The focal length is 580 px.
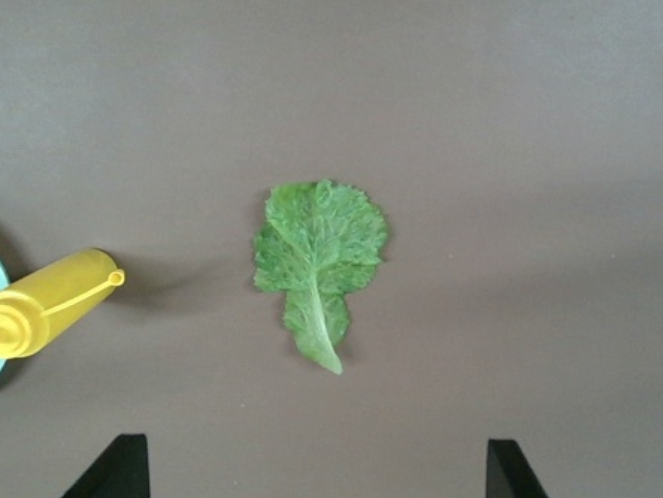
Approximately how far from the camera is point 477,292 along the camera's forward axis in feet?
1.764

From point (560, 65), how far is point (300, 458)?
17.33 inches

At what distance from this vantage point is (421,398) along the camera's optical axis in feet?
1.837

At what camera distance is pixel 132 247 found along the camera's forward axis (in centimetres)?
52.4

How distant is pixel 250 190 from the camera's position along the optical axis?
51.5 centimetres

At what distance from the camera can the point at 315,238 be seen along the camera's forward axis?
508 millimetres

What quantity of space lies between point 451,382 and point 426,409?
3.7 cm

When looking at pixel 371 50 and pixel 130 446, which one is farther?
pixel 371 50

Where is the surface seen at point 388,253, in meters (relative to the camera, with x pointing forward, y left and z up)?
(0.528, -0.053, -0.004)

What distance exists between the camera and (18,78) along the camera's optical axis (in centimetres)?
49.3

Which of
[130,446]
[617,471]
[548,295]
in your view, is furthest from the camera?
[617,471]

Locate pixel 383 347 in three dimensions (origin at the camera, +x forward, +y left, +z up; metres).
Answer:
(0.548, -0.049, -0.093)

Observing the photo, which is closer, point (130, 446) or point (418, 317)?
point (130, 446)

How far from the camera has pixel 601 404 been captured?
564 mm

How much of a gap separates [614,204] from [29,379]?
568 millimetres

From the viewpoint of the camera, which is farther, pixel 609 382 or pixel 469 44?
pixel 609 382

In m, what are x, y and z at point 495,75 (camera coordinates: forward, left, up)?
(0.496, -0.143, 0.152)

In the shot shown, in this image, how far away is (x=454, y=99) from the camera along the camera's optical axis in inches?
19.68

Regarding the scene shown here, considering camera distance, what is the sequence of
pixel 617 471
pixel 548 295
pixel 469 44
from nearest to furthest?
pixel 469 44 → pixel 548 295 → pixel 617 471

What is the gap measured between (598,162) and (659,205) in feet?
0.245

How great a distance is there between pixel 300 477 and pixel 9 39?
1.551ft

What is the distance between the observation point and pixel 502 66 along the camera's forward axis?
0.494 meters

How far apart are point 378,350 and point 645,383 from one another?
0.272m
